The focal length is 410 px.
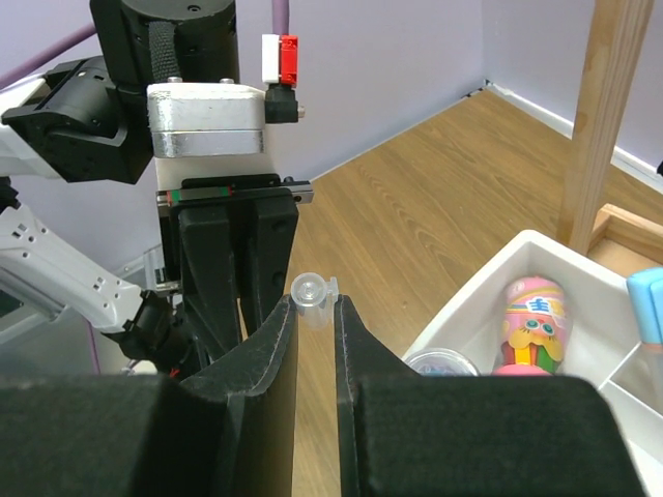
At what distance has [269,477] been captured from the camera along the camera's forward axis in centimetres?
7.6

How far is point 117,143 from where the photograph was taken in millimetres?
251

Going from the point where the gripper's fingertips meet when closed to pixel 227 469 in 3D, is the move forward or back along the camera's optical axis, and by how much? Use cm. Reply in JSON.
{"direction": "back", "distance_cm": 9.2}

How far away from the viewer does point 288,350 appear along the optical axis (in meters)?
0.10

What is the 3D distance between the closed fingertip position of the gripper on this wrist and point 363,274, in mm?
509

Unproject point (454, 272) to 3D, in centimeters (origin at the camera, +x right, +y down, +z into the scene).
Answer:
(17.9, 3.3, 60.5)

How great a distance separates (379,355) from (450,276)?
0.54 meters

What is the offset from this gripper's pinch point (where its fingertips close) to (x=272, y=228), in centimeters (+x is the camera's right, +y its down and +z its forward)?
(-2.5, -3.1, 5.5)

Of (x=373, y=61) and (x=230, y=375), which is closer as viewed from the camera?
(x=230, y=375)

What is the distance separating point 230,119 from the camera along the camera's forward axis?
15.0cm

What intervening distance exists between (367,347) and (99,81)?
269 mm

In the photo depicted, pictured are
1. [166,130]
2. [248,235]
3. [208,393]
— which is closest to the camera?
[208,393]

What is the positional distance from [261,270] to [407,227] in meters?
0.50

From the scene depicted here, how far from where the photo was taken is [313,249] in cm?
72.3

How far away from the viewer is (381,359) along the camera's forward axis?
8.7 centimetres

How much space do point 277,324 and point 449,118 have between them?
2.675ft

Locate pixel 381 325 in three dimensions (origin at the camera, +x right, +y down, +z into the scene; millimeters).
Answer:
(69, 108, 589)

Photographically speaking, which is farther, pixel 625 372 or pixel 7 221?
pixel 7 221

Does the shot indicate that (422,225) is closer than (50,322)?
Yes

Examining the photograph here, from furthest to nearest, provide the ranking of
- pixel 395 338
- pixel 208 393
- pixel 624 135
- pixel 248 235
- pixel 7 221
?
pixel 624 135, pixel 395 338, pixel 7 221, pixel 248 235, pixel 208 393

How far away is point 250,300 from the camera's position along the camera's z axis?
0.22m

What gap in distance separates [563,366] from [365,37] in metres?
0.68

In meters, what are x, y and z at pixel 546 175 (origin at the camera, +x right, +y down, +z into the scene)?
(0.349, -0.124, 0.664)

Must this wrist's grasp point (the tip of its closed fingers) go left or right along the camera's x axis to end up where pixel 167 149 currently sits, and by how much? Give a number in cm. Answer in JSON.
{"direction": "left", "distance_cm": 5.4}

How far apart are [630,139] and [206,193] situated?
27.41 inches

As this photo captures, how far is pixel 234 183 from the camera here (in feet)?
0.67

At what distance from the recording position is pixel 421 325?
569 millimetres
